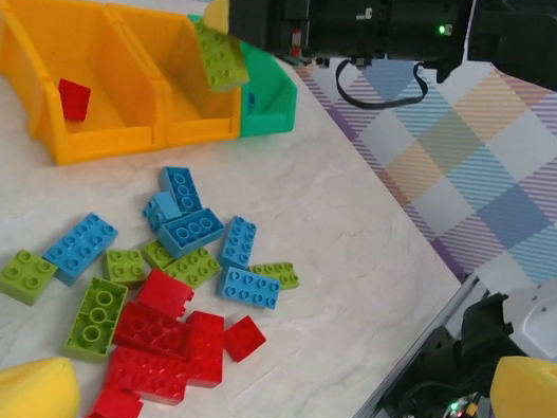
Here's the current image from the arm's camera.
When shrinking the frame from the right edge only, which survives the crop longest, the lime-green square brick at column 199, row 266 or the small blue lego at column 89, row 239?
The small blue lego
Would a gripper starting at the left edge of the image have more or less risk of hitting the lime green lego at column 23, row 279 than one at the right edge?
More
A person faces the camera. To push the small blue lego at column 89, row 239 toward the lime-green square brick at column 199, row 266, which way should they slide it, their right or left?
Left
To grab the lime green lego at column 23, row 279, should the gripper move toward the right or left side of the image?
Left
